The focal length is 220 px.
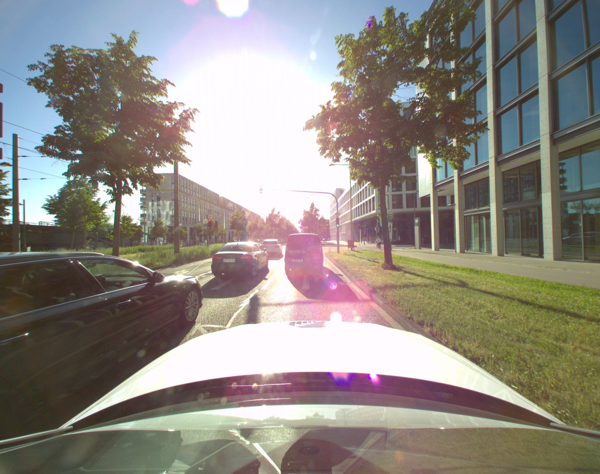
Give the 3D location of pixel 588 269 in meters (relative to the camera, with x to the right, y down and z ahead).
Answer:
(12.36, 1.43, 9.76)

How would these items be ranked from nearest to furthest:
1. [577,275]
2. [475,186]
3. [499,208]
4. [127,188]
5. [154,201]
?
[577,275]
[127,188]
[499,208]
[475,186]
[154,201]

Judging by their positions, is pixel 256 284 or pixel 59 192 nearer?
pixel 256 284

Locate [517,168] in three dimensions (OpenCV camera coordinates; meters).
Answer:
(16.76, -5.20, 17.61)

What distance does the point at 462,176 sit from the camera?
20841mm

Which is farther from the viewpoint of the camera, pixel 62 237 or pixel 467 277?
pixel 62 237

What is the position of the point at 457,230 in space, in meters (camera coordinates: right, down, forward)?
(14.58, -0.45, 21.36)

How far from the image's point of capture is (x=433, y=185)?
25236 millimetres

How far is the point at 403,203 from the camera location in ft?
146

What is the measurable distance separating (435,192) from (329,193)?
13.4 m

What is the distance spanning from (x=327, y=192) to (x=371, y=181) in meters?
10.1

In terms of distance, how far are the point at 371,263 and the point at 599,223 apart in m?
13.1

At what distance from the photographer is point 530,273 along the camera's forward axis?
9366 millimetres

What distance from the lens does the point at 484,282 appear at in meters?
6.96

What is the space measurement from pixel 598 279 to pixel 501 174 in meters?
15.2

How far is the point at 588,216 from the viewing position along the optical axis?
13.0 m

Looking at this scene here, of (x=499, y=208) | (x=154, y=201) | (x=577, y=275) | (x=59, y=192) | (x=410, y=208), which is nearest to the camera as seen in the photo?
(x=577, y=275)

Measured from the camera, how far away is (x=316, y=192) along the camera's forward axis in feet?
66.1

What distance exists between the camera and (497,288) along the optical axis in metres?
6.03

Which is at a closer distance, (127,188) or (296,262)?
(296,262)

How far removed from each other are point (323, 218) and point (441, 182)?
43025 mm

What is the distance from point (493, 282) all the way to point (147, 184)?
1593cm

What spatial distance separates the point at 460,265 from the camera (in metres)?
12.1
